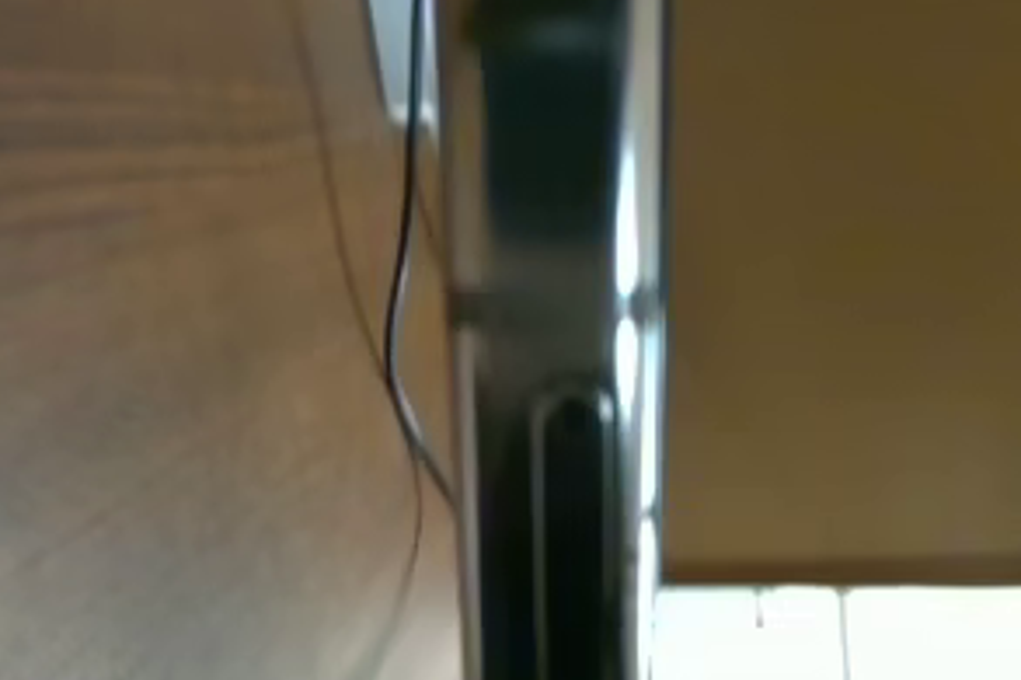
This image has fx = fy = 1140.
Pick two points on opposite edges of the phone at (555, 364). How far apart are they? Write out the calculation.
Real size ≈ 1.1 cm
Opposite edges: (454, 364), (660, 364)
Apparent size = 660 - 454 = 206 px
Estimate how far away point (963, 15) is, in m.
0.785
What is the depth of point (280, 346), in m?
0.366
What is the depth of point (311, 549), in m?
0.376
